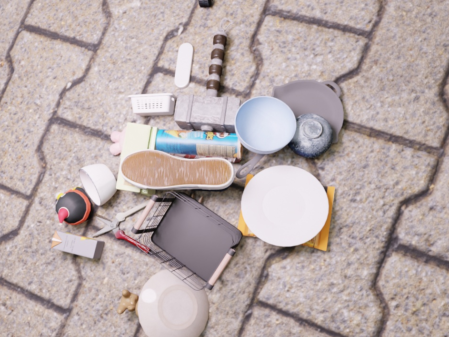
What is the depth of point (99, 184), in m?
1.17
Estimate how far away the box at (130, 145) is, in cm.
117.7
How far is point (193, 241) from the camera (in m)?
1.02
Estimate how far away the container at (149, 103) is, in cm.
122.2
